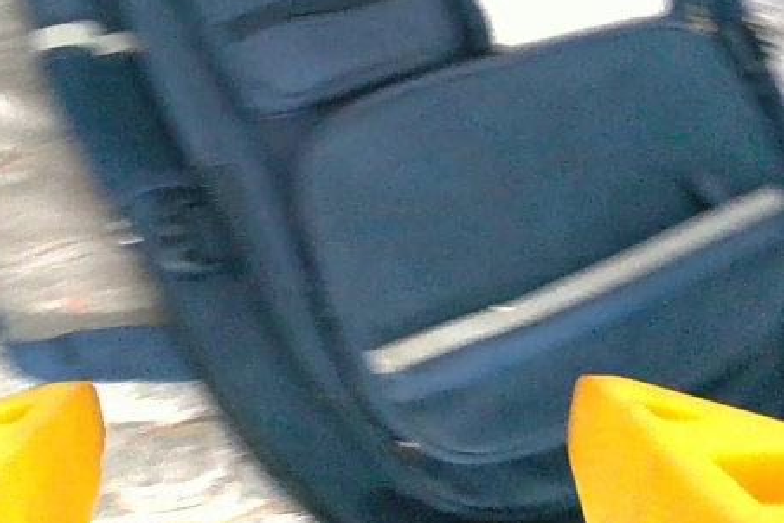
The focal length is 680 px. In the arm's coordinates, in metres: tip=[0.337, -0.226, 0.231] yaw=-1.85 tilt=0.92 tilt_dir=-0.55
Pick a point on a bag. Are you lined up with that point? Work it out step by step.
Bag: pixel (397, 44)
Spot straight below the gripper: (161, 454)
Offset right in the picture: about 0.085 m
Offset up in the picture: about 0.176 m
Picture right, in the arm's axes = (cos(yaw), sin(yaw)) = (cos(-1.85), sin(-1.85)) = (-0.276, -0.961)
Picture up, in the arm's axes = (-sin(yaw), cos(yaw)) = (0.961, -0.276)
Move = offset right * picture right + offset up * picture up = 0.085 * (-0.276, -0.961) + 0.176 * (0.961, -0.276) = (0.146, -0.130) m
Goal = tip + move = (0.337, -0.226) + (0.146, -0.130) = (0.483, -0.356) m
Length of the move = sqrt(0.146^2 + (-0.130)^2) = 0.195 m
Lined up (within 0.02 m)? 0.195 >= 0.02, so no
